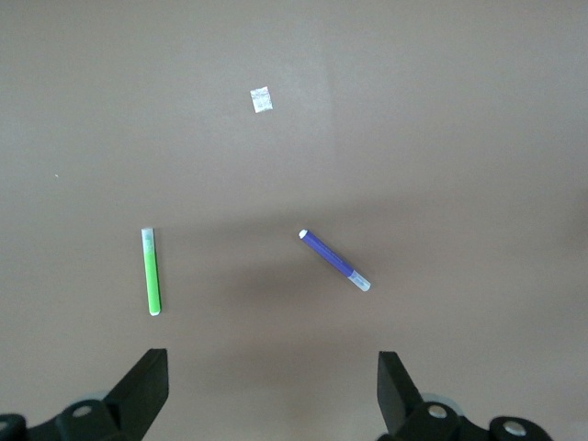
32 in: is the spot at pixel <406, 169> farther than that from the camera? Format: JSON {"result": false}
Need depth of the spot at pixel <314, 121> from the camera. (Unit: inches) No need to be exact. Format: JSON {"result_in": 19}
Find the distance between the spot at pixel <288, 193> and the camera. (Unit: inches) No need to be exact. Format: JSON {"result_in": 20}
How far away from the viewer does the spot at pixel <150, 235> sit (inches)? No need to be exact. Format: JSON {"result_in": 20}
Any idea how far the spot at pixel <420, 314> is from the spot at pixel <288, 193> (inches)? No need to be exact. Format: JSON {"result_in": 11}
Is the spot at pixel <266, 307> at less than 30 in from the camera? Format: JSON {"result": true}
